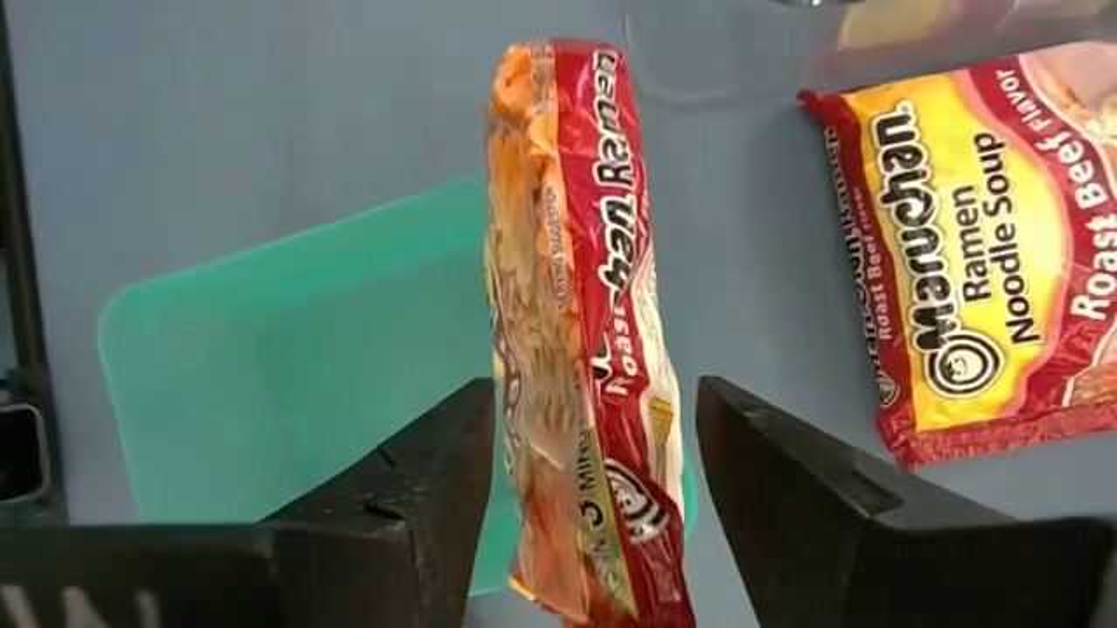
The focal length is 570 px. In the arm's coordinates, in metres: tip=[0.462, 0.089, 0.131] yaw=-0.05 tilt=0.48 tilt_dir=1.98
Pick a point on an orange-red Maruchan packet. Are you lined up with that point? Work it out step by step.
Orange-red Maruchan packet: pixel (971, 150)
Spot straight below the gripper: (608, 407)
Gap right in the picture ≈ 0.106 m
Gap up in the picture ≈ 0.075 m
Picture right, in the arm's axes = (cos(yaw), sin(yaw)) = (cos(-0.05), sin(-0.05)) = (0.999, -0.050)
Picture up, in the arm's axes = (-sin(yaw), cos(yaw)) = (0.050, 0.999)
Move = gap right × picture right + gap up × picture up = 0.106 × (0.999, -0.050) + 0.075 × (0.050, 0.999) = (0.110, 0.070) m
Target = tip + move = (0.462, 0.089) + (0.110, 0.070) = (0.572, 0.159) m
Length of the move = √(0.110² + 0.070²) = 0.130 m
Lined up (within 0.02 m)? 0.130 ≥ 0.02, so no
